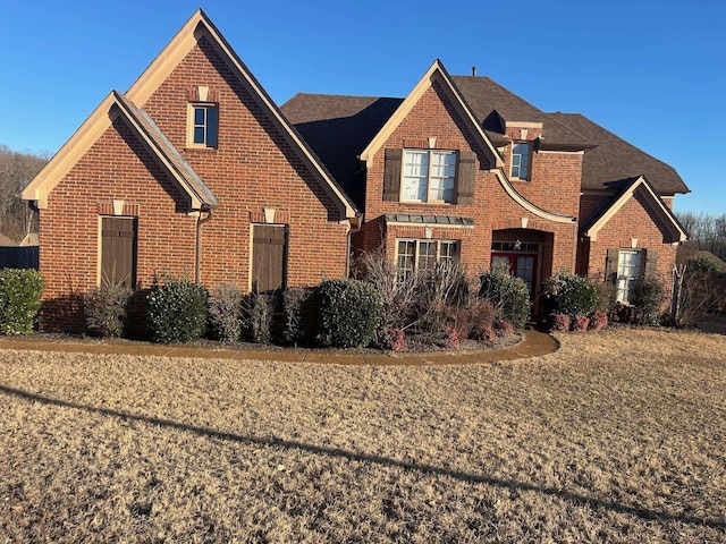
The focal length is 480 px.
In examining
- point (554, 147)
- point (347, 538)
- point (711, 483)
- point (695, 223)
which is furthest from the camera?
point (695, 223)

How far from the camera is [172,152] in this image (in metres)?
11.9

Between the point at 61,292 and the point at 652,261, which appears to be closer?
the point at 61,292

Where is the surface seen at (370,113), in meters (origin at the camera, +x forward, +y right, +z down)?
(18.83, 0.29, -6.25)

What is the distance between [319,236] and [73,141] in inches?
235

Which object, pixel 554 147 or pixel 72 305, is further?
pixel 554 147

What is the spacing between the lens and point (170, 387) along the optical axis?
24.0 feet

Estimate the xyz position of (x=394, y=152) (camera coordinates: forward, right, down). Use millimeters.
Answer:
(14875, 974, -3737)

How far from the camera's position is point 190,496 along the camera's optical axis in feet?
13.6

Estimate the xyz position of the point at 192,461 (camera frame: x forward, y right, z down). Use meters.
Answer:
(4.79, -1.72, 1.91)

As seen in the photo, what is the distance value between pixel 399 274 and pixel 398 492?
8676 millimetres

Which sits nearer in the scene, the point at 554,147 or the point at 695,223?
the point at 554,147

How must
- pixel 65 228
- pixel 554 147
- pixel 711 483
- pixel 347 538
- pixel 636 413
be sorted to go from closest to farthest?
1. pixel 347 538
2. pixel 711 483
3. pixel 636 413
4. pixel 65 228
5. pixel 554 147

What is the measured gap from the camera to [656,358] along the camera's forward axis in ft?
37.0

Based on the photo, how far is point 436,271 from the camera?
40.9 feet

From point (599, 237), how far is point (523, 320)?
5.58m

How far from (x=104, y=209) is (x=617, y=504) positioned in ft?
36.9

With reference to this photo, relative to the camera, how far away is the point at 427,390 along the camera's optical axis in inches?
307

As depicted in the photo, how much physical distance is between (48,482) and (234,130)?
959cm

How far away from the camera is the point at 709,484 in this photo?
482 centimetres

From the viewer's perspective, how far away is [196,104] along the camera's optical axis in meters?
12.4

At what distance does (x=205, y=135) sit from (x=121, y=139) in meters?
2.10

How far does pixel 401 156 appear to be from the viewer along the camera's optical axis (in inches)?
586
